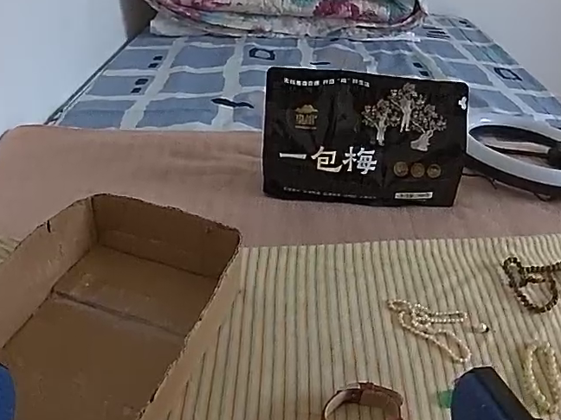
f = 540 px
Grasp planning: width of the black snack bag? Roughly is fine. ~0.15 m
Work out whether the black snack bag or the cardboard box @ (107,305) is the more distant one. the black snack bag
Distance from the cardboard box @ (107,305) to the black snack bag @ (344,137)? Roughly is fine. ~0.32 m
